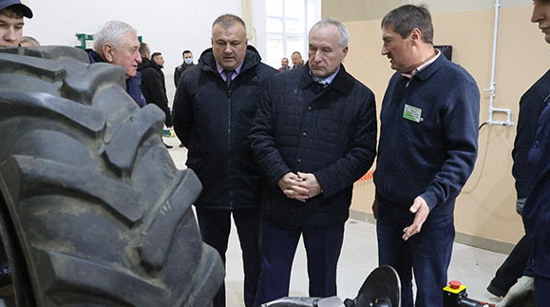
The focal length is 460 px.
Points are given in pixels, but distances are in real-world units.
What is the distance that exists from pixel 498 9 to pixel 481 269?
6.30ft

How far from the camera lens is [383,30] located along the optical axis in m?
2.10

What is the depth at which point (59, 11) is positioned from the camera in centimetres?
858

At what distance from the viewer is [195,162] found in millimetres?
2403

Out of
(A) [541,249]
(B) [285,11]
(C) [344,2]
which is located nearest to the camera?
(A) [541,249]

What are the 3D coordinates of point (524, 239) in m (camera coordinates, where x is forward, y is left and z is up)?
(2.70, -1.49, -0.52)

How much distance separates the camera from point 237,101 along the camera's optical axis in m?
2.37

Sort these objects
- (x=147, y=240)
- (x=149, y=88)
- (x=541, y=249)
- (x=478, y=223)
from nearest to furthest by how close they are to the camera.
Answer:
1. (x=147, y=240)
2. (x=541, y=249)
3. (x=478, y=223)
4. (x=149, y=88)

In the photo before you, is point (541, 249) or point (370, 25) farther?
point (370, 25)

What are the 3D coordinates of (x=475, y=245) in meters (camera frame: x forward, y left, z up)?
(3.73, -1.65, -0.76)

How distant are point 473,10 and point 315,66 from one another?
80.8 inches

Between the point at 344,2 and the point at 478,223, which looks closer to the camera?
the point at 478,223

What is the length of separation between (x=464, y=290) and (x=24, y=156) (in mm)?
1342

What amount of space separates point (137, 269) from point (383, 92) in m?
3.70

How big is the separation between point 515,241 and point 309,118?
7.51ft

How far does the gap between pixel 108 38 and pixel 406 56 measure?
4.93 feet

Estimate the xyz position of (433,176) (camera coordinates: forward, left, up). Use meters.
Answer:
(1.99, -0.69, -0.10)

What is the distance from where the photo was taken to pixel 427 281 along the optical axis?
2.00 meters

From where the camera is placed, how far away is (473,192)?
368cm

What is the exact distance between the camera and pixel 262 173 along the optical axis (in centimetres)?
228

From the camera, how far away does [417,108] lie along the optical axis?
2.01m

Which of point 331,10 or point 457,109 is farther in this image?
point 331,10

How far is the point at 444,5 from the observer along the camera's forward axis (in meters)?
3.71
